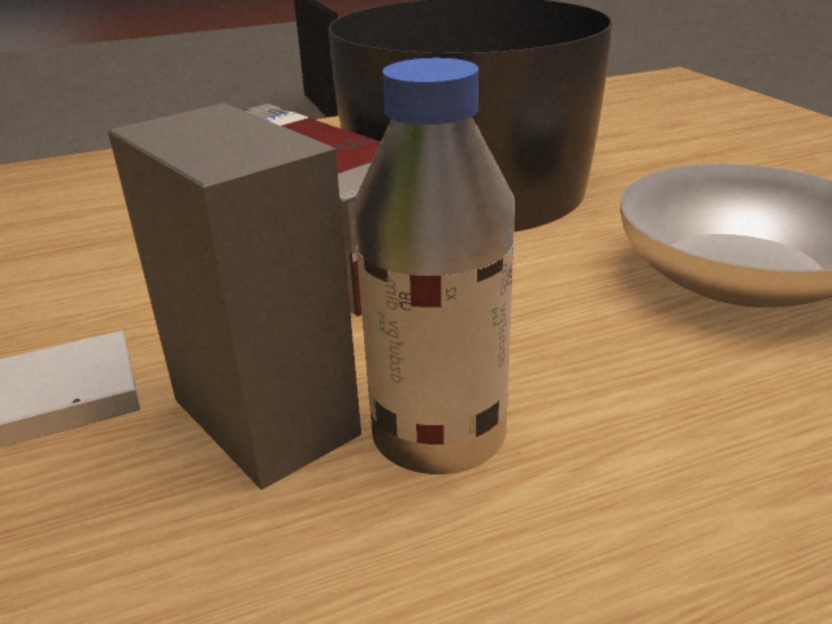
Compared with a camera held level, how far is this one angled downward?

31°

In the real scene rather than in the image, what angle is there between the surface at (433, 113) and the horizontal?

90°

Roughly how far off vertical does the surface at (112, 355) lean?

90°

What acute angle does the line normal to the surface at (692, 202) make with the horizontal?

40°

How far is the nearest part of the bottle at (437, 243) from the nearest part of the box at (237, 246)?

0.4 cm

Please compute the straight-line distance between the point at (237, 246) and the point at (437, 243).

6.3 cm

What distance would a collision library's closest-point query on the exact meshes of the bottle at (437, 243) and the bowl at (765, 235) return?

10.8 cm

